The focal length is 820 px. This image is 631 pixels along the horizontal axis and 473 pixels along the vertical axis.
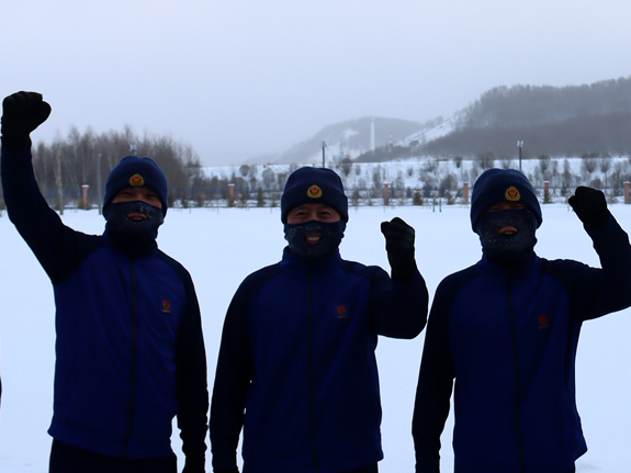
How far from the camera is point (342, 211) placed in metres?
2.73

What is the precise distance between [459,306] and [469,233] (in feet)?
57.7

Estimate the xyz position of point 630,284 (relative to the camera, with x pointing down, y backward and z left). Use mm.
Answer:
(144, -2445, -941)

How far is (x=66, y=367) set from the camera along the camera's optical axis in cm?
262

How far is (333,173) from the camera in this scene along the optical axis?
275cm

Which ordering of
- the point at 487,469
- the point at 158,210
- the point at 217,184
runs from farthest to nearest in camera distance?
the point at 217,184 → the point at 158,210 → the point at 487,469

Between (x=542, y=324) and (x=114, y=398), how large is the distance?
134 centimetres

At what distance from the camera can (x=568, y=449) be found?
243 cm

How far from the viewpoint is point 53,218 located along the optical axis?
2.71 meters

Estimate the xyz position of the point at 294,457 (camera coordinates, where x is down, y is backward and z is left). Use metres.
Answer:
(0.67, -2.47, 0.06)

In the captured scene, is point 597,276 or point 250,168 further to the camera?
point 250,168

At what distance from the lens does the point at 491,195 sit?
8.41 feet

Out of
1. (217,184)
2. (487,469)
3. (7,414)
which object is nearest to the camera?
(487,469)

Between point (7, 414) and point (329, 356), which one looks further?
point (7, 414)

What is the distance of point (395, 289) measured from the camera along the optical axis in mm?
2427

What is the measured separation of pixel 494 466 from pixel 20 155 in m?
1.75

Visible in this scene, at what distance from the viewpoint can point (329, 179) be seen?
2.73 metres

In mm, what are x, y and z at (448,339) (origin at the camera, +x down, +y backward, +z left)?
(320, -2539, -412)

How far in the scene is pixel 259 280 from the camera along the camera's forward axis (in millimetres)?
2633

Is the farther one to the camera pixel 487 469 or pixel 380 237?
pixel 380 237

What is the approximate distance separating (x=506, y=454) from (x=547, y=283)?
21.4 inches

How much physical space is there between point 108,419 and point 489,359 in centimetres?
118

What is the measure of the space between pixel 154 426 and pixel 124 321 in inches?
13.6
